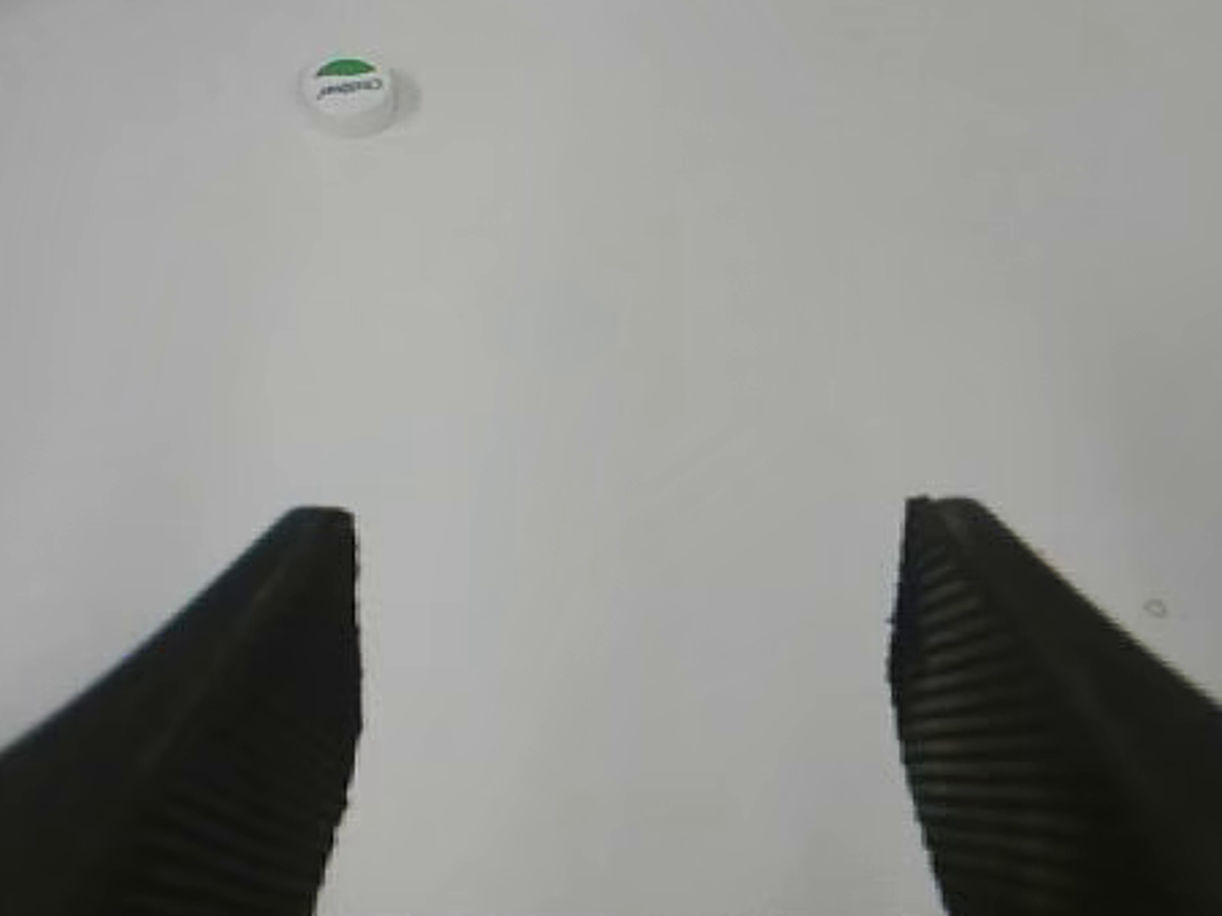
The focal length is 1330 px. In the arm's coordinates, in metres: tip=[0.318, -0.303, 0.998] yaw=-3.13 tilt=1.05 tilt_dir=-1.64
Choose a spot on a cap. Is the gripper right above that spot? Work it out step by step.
Cap: pixel (345, 88)
Spot straight below the gripper: below the image
Error right in the image ≈ -0.068 m
Error up in the image ≈ 0.313 m
Image right, in the arm's axes = (cos(yaw), sin(yaw)) = (cos(-3.13), sin(-3.13)) = (-1.000, -0.012)
Image up, in the arm's axes = (-sin(yaw), cos(yaw)) = (0.012, -1.000)
Move = error right × image right + error up × image up = -0.068 × (-1.000, -0.012) + 0.313 × (0.012, -1.000) = (0.072, -0.312) m
Goal = tip + move = (0.318, -0.303) + (0.072, -0.312) = (0.390, -0.615) m
Length of the move = √(0.072² + (-0.312)²) = 0.320 m
Lined up (within 0.02 m)? 0.320 ≥ 0.02, so no
